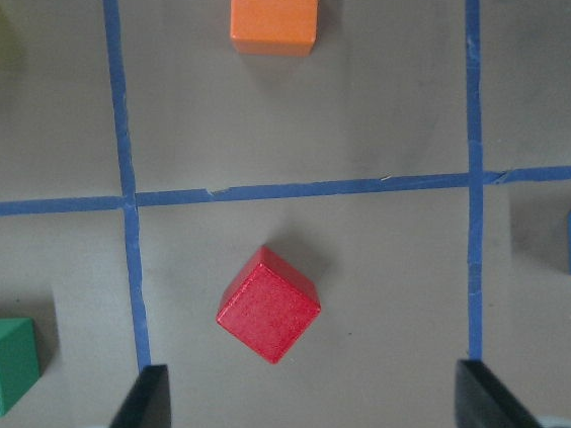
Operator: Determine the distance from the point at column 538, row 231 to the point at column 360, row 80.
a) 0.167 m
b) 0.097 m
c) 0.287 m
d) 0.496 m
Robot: a)
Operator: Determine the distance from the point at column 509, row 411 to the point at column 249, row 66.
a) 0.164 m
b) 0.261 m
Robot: b)
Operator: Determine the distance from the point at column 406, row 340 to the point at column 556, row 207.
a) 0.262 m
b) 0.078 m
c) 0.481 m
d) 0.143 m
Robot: d)
